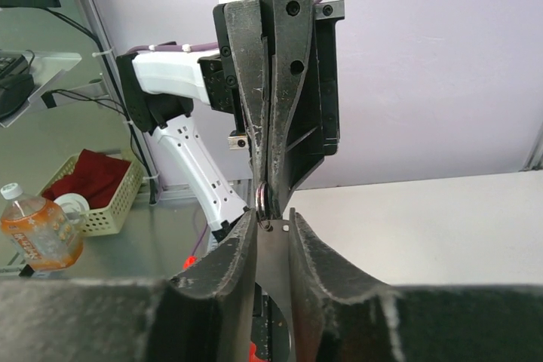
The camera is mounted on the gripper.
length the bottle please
Approximately 0.199 meters.

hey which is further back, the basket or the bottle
The basket.

